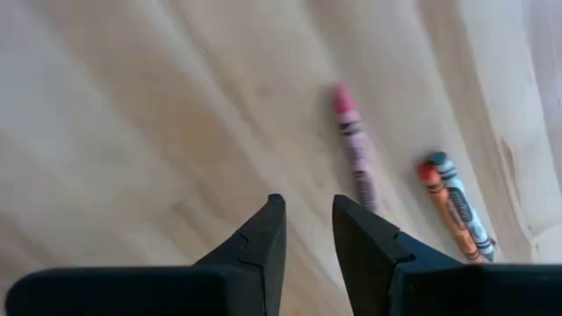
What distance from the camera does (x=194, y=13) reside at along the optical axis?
11.4 centimetres

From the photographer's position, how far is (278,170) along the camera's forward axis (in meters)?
0.145

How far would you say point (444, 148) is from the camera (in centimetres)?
15.2

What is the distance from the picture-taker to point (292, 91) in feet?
0.430

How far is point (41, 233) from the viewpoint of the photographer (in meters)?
0.142

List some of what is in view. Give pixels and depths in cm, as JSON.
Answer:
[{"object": "pink crayon", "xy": [353, 150], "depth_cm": 14.6}]

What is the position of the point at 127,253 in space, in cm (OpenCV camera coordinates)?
(-8.6, 5.1, 15.2)

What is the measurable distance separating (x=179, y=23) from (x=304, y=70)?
0.055 metres

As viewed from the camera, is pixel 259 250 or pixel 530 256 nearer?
pixel 259 250

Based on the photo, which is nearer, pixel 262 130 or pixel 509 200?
pixel 262 130

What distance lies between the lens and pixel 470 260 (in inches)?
7.28

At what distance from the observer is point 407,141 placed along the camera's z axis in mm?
147

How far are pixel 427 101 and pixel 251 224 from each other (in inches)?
4.38

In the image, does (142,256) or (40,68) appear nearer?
(40,68)

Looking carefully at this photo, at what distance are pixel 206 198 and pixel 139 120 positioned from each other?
4.9 cm

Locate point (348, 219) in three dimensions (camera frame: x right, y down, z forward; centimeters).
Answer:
(1.8, 1.8, 8.4)

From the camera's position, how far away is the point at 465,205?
16.0cm
